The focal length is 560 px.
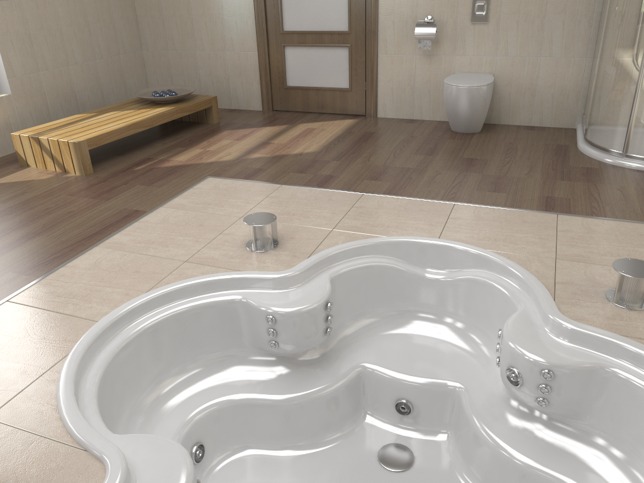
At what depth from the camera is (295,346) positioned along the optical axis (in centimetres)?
223

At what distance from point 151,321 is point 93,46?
11.2ft

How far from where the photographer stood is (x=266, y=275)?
226cm

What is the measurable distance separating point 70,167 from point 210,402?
6.91 ft

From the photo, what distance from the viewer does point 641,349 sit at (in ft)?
5.74

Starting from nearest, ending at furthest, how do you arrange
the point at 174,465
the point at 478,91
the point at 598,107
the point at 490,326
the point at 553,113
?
the point at 174,465 < the point at 490,326 < the point at 598,107 < the point at 478,91 < the point at 553,113

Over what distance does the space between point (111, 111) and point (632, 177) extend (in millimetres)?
3570

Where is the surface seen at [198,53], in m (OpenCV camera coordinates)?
(-1.11, -1.69, 5.01)

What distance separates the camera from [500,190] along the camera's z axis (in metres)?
3.07

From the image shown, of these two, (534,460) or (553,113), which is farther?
(553,113)

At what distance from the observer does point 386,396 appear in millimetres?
2358

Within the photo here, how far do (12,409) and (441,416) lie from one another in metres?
1.57

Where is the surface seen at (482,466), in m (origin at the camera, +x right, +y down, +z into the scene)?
(0.59, 0.82, 2.04)

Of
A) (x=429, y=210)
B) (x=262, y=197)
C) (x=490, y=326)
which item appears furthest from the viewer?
(x=262, y=197)

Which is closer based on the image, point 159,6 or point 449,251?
point 449,251

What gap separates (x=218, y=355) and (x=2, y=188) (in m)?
2.00

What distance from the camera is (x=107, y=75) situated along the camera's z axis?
15.9 ft

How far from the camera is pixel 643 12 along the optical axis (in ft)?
10.0

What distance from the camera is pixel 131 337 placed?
6.69ft

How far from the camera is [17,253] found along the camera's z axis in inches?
101

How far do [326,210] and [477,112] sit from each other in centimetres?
167

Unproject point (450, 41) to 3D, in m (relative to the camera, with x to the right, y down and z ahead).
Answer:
(0.97, -1.50, 4.19)

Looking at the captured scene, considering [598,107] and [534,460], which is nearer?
[534,460]
